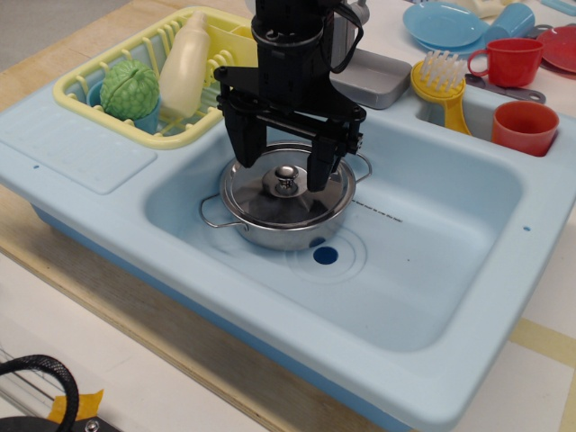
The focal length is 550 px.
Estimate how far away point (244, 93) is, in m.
0.352
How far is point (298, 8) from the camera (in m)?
0.276
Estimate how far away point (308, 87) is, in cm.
32.4
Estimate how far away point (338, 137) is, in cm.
33.0
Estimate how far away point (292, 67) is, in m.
0.305
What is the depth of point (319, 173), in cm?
35.3
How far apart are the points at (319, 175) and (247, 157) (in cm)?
5.6
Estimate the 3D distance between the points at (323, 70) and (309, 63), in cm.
2.9
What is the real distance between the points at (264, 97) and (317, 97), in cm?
3.2
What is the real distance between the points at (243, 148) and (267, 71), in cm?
6.9
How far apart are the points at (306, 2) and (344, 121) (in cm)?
7.3
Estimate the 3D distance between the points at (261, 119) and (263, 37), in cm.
7.1
